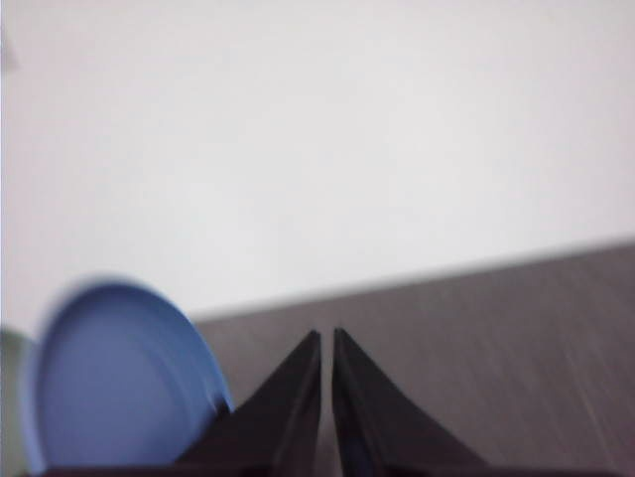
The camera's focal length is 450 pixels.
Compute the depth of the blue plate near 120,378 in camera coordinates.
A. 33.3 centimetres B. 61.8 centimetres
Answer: A.
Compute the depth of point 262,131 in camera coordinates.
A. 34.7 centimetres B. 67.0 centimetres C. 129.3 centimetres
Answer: B.
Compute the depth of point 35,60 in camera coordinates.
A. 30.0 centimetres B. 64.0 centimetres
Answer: B.
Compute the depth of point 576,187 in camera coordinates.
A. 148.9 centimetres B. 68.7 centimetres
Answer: B.
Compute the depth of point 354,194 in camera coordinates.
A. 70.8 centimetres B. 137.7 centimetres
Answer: A.
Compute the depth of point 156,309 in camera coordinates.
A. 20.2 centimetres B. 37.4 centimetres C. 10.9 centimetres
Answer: B.
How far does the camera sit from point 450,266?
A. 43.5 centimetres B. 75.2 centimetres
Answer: B.
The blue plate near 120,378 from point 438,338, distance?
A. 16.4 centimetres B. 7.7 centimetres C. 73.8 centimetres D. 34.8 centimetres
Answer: D.
